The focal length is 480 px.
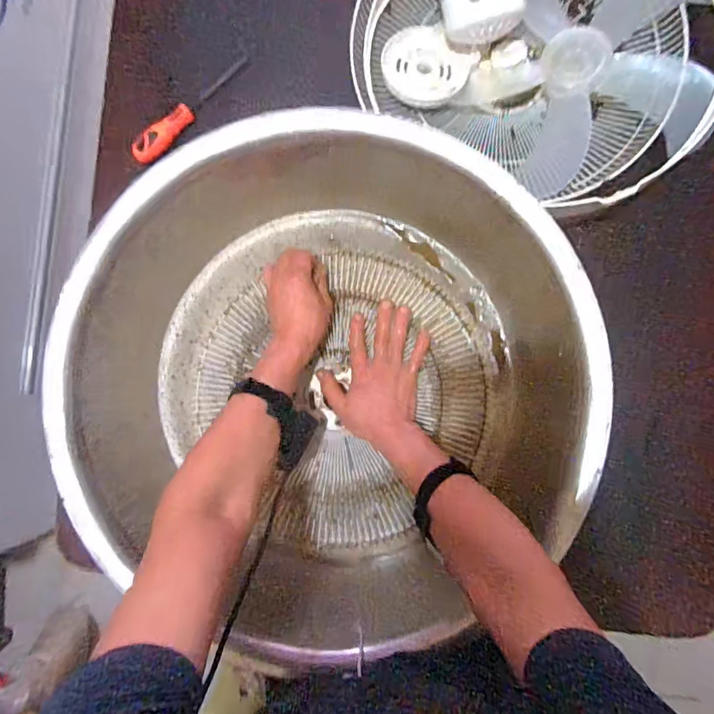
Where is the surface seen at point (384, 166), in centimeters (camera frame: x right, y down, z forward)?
(3.9, -26.4, 67.1)

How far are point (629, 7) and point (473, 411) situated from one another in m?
0.593

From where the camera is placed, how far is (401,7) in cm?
68.2

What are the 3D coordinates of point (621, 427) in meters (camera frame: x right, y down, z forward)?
(0.433, 0.115, 0.791)

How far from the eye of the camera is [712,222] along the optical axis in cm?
69.2

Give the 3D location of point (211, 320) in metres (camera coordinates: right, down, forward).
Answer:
(-0.207, -0.051, 0.688)

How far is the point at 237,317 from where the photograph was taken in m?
0.682

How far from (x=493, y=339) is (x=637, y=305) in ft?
0.968

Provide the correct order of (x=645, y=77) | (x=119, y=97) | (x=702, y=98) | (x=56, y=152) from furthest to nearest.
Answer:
(x=56, y=152) → (x=119, y=97) → (x=645, y=77) → (x=702, y=98)

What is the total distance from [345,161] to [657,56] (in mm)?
447

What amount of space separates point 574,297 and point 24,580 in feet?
5.873

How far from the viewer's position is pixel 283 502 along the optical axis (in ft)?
2.084

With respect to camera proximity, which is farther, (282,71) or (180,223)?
(282,71)

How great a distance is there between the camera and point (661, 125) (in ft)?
2.039

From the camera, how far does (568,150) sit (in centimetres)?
65.3

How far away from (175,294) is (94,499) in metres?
0.280

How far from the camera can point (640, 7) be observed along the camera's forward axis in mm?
657

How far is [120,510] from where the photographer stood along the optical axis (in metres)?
0.572

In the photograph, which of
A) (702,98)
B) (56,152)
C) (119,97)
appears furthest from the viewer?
(56,152)

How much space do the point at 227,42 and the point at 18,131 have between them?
600mm

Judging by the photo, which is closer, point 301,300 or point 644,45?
point 301,300

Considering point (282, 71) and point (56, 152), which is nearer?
point (282, 71)

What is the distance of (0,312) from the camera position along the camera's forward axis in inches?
41.64
